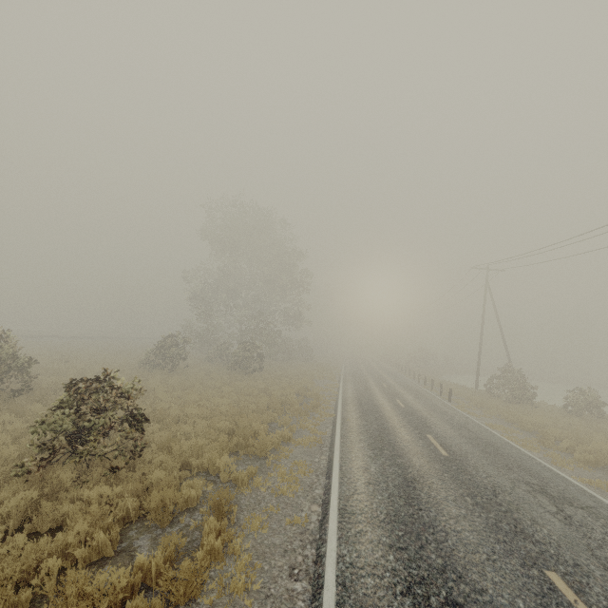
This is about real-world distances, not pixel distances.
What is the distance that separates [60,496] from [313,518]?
5.18 m

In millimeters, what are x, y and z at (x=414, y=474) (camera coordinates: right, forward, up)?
(3097, 8508, -4772)

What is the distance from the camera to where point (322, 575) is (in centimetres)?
479

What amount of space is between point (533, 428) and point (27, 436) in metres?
21.6

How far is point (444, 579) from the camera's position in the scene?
4.77m

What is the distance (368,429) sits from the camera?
12.5 m

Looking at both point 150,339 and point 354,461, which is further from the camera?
point 150,339

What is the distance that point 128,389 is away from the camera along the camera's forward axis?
7711mm

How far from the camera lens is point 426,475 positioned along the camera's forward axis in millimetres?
8500

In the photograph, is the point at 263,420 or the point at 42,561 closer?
the point at 42,561

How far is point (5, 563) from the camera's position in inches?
181

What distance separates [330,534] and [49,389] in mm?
14339

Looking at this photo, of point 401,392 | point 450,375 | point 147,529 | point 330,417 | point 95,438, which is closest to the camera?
point 147,529

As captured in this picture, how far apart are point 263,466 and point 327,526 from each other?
3.17 meters

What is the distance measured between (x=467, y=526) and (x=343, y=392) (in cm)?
1488

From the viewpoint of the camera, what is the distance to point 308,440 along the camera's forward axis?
1122 centimetres

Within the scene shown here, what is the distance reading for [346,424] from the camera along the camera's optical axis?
1326 cm

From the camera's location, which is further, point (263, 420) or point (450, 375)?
point (450, 375)

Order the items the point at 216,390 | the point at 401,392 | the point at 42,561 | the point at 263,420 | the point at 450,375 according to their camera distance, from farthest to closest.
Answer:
the point at 450,375 > the point at 401,392 > the point at 216,390 > the point at 263,420 > the point at 42,561

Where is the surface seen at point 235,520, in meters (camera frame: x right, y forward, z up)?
(-1.40, 6.18, -4.39)

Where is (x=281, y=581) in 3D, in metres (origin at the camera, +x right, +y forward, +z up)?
(-0.35, 4.75, -4.34)
